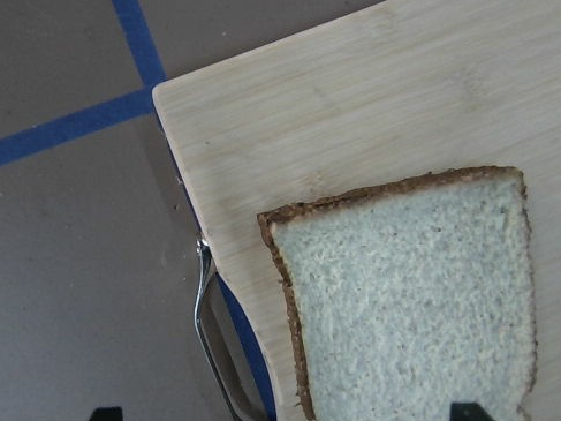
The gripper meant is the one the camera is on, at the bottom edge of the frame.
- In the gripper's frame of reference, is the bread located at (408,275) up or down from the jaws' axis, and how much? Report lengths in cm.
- 3.0 centimetres up
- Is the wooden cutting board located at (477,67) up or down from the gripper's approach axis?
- Up
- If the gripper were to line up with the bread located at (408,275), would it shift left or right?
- Right
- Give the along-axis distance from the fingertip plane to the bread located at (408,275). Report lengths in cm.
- Around 6.0 centimetres
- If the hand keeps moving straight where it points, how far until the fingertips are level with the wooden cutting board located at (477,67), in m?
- Around 0.075 metres
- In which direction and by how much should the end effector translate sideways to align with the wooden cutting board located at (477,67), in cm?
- 8.5 centimetres right
